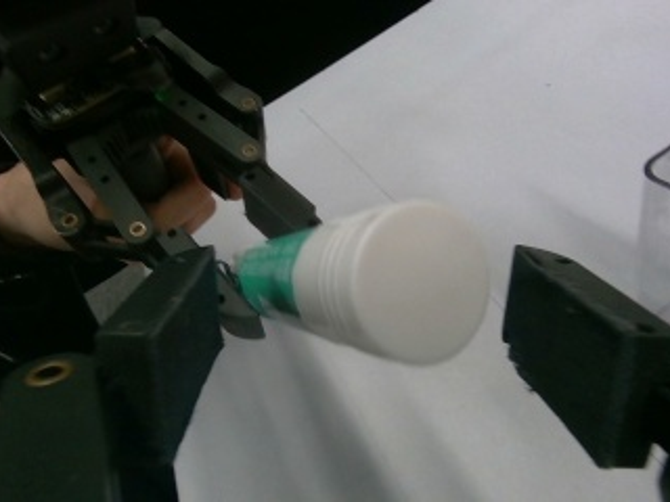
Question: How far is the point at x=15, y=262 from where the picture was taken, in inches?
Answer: 9.4 inches

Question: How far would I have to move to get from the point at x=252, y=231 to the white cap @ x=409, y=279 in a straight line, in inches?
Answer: 11.9 inches

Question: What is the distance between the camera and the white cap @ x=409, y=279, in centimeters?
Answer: 7.4 centimeters

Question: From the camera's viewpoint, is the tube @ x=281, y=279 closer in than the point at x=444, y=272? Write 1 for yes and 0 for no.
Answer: 0

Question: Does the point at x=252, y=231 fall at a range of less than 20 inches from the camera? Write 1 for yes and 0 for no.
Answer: 1

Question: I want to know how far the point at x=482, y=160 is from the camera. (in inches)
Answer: 12.4 inches

